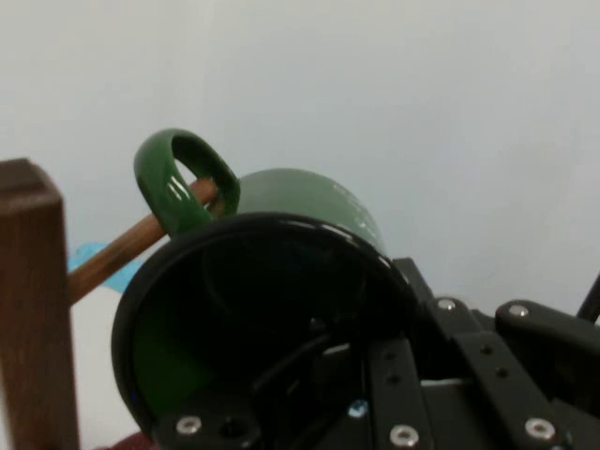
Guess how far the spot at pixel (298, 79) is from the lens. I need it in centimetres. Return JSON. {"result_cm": 71.0}
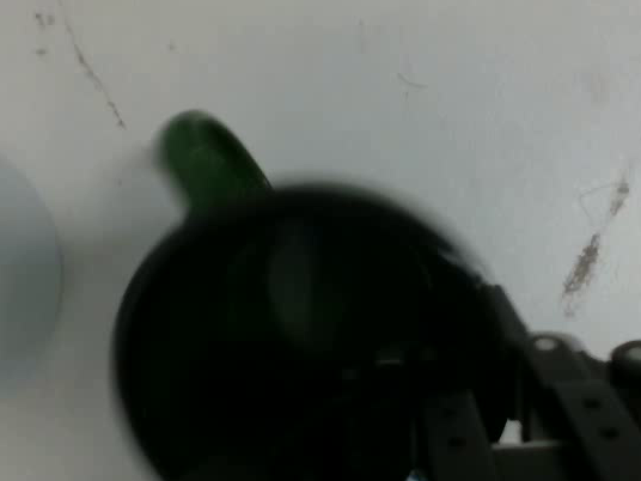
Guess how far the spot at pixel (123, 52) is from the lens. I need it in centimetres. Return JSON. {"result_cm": 24.5}
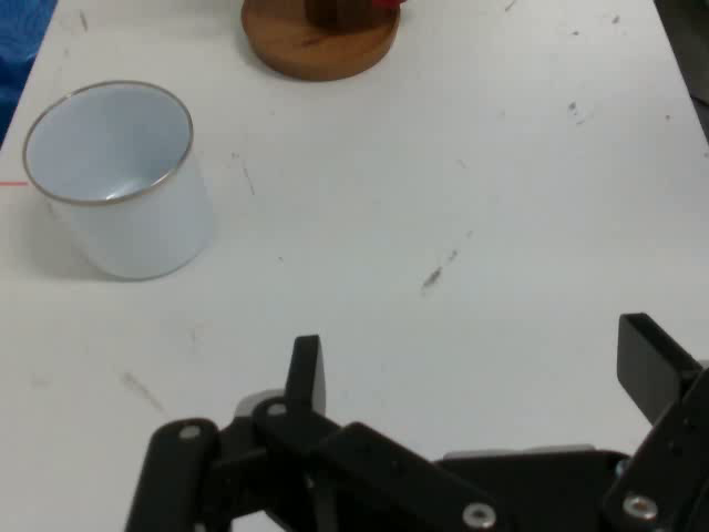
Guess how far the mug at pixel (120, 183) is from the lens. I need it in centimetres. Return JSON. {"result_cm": 52.0}
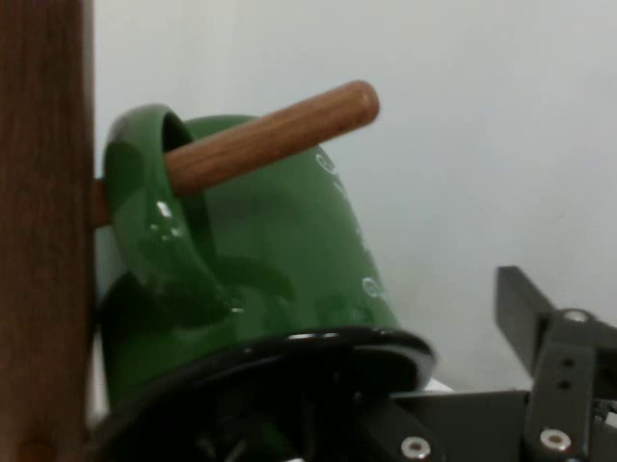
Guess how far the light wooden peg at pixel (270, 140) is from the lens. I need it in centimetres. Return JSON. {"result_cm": 13.1}
